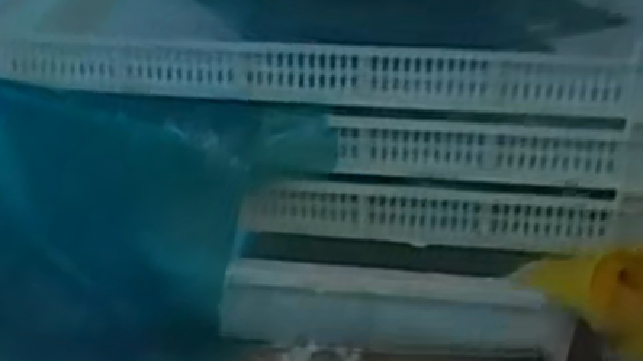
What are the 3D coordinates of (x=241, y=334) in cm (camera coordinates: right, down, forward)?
(-6.5, 12.4, 89.5)

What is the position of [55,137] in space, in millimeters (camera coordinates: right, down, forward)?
(-206, -34, 851)

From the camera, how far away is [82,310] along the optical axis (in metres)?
0.849

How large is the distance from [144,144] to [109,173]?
3.6 cm

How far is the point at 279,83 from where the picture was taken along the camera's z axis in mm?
865

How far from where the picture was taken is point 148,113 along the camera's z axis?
86.8cm

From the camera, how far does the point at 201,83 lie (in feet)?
2.847

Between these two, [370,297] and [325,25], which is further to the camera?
[325,25]

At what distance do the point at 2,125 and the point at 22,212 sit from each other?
0.229 ft

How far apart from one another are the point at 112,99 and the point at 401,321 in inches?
11.30

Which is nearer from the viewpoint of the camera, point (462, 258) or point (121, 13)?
point (462, 258)

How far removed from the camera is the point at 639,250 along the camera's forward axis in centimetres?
86.9

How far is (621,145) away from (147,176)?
36.0 centimetres

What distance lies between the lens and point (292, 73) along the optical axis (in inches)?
33.64

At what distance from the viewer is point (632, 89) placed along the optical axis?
2.671 ft

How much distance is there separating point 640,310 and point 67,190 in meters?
0.455

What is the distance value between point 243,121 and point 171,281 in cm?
14.4

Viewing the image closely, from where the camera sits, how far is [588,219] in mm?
875

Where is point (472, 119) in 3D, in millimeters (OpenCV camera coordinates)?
(115, -46, 854)

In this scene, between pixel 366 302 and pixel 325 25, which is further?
pixel 325 25

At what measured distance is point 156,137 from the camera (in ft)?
2.826
